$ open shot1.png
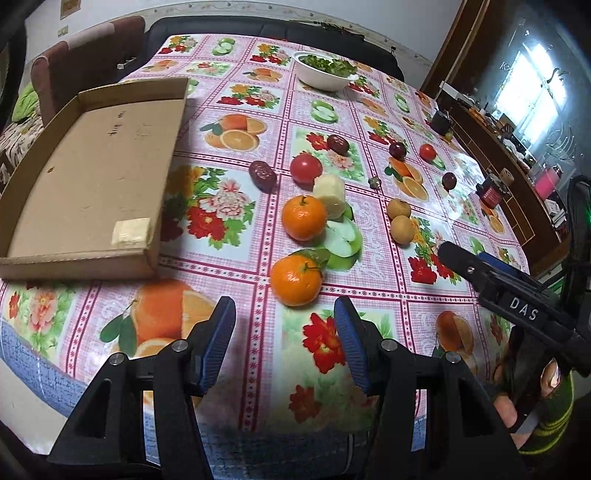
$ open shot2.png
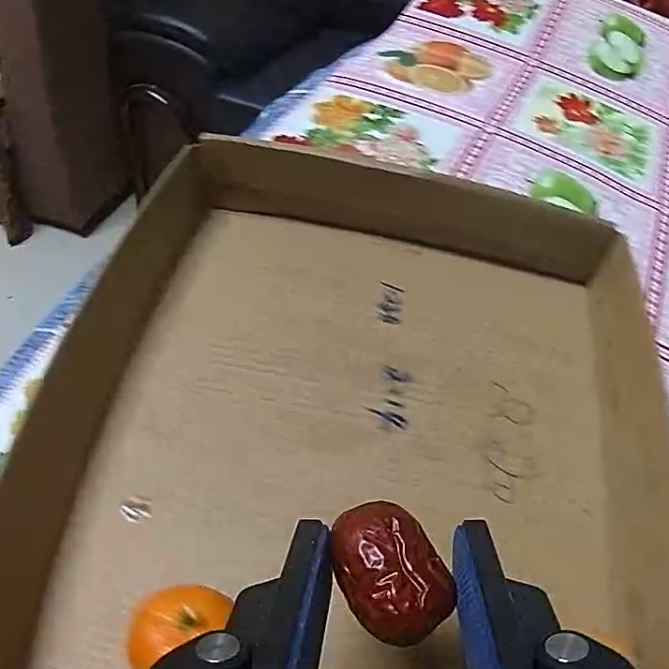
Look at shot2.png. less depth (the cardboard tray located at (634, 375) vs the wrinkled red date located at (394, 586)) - the wrinkled red date
